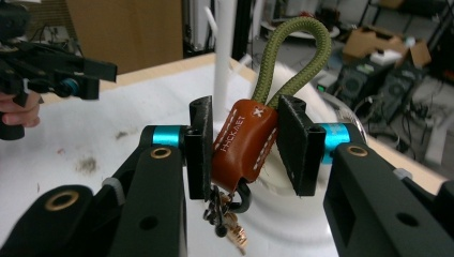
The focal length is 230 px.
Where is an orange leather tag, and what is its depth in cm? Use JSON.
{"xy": [246, 136], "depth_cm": 10.5}
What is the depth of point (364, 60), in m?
1.452
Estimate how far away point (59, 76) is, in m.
0.224
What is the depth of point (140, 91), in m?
0.449
